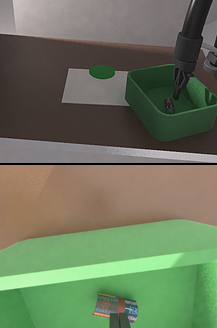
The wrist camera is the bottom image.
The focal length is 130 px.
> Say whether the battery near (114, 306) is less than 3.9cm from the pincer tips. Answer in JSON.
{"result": true}
